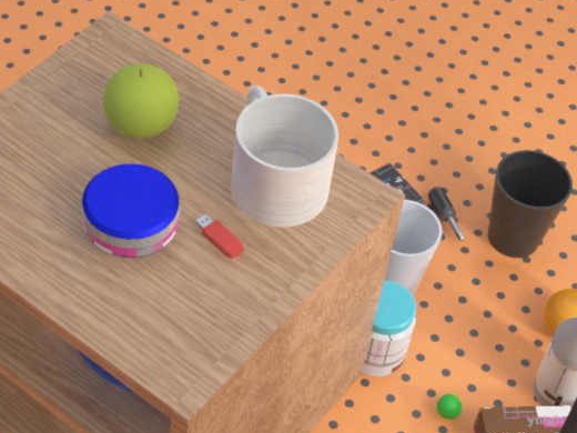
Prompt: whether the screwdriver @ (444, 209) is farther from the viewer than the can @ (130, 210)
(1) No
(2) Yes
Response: 2

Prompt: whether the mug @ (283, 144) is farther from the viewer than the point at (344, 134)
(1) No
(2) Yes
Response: 1

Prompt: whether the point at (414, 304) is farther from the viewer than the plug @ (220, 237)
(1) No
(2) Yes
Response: 2

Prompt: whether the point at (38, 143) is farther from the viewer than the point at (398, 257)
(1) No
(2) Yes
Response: 1

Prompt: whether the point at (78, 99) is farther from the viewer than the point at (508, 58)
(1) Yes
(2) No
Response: 2

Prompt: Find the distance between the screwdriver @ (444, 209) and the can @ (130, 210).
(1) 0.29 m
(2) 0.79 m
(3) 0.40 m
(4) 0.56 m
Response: 4

